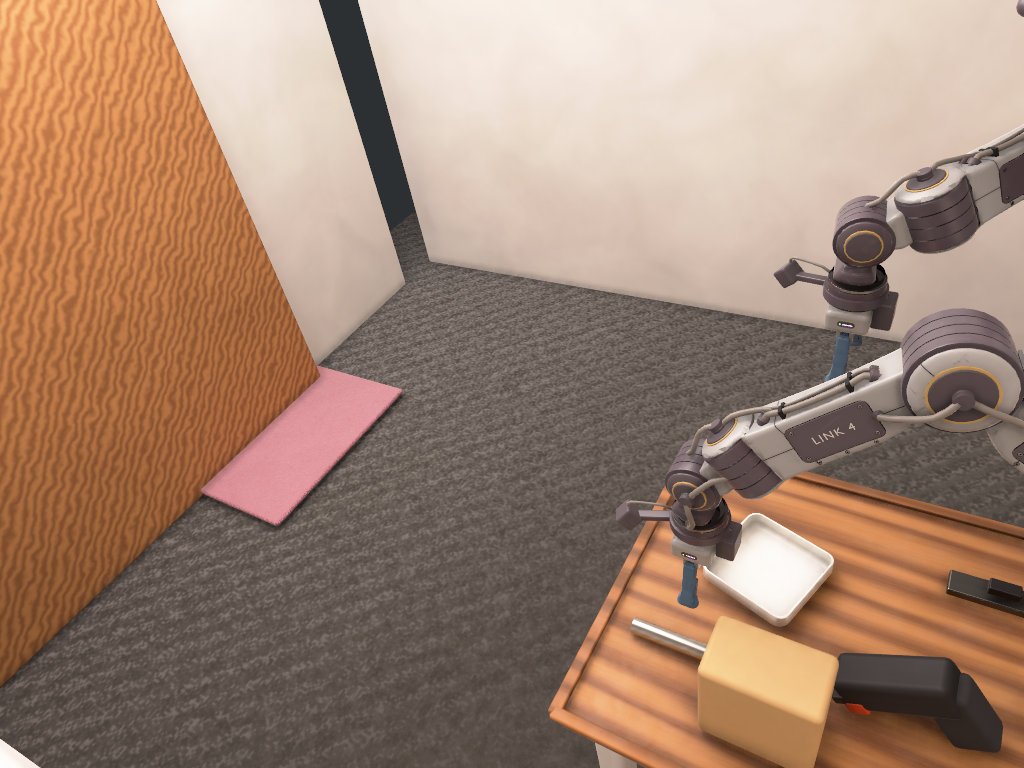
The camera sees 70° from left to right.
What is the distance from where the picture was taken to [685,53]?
7.581ft

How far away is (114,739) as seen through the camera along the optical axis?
1918 millimetres

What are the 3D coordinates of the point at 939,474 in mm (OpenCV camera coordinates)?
(1237, 262, 2118)

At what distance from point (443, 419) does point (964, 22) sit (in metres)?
1.934

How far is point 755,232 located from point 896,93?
0.623 metres

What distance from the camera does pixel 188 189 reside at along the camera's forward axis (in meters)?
2.258

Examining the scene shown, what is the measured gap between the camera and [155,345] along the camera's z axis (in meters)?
2.277

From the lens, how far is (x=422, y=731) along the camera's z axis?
1798 mm

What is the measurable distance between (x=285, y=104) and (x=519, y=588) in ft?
6.129

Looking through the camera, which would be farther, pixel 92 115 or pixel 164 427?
pixel 164 427

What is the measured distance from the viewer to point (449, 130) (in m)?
2.979

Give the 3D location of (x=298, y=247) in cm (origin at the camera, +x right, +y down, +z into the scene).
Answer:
(-82.2, -52.5, 281.8)

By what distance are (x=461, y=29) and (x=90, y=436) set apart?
185.8 cm

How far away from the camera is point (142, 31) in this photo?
2033 millimetres

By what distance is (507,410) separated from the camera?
8.652 feet

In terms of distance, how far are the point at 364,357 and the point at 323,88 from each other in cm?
104.4

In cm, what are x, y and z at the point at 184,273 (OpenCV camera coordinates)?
(-103.3, -34.8, 230.9)

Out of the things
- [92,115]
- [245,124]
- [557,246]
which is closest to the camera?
[92,115]

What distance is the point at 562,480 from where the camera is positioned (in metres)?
2.341

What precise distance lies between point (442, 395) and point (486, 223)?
878mm

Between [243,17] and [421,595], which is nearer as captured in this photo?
[421,595]

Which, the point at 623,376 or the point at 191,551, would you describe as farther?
the point at 623,376

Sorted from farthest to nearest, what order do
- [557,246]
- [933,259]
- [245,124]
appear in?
[557,246] > [245,124] > [933,259]
